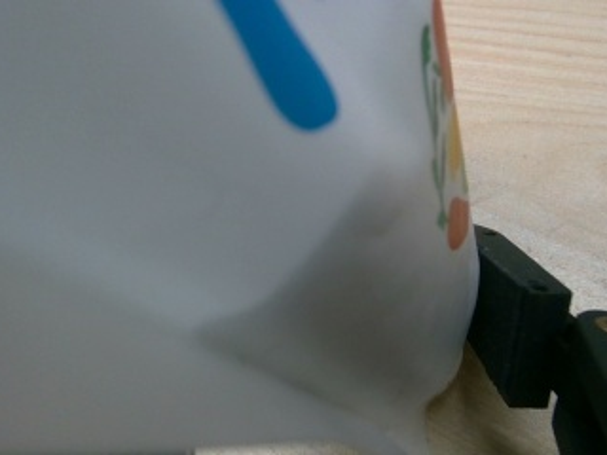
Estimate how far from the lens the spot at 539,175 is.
~12.0 cm
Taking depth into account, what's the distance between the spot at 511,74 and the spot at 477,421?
~11.7 cm
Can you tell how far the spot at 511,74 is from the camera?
~14.3 cm
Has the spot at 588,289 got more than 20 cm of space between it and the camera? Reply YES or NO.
NO
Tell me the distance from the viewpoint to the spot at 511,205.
~11.8 cm
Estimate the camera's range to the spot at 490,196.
~12.2 cm
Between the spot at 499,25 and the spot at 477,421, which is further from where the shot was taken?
the spot at 499,25
